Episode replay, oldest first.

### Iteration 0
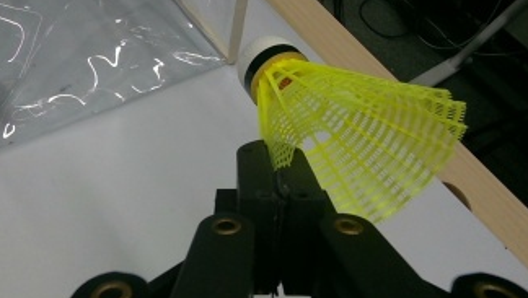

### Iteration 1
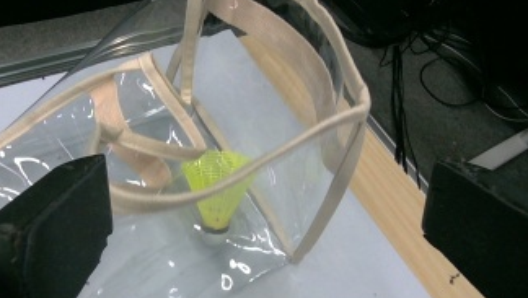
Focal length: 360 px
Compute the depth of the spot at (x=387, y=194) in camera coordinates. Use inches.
around 16.9 in
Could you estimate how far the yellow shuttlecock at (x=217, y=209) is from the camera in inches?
around 11.8 in
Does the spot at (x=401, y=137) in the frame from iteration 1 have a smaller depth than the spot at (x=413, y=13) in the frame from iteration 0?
yes
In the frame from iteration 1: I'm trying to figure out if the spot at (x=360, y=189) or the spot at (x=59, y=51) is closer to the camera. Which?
the spot at (x=360, y=189)
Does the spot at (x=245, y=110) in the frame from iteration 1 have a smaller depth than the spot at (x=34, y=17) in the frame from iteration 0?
no
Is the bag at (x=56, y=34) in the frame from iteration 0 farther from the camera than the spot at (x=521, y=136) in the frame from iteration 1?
no
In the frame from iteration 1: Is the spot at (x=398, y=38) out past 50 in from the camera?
yes
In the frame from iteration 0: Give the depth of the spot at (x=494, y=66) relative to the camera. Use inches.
around 65.1 in
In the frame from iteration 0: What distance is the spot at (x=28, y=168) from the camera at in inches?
around 9.8 in
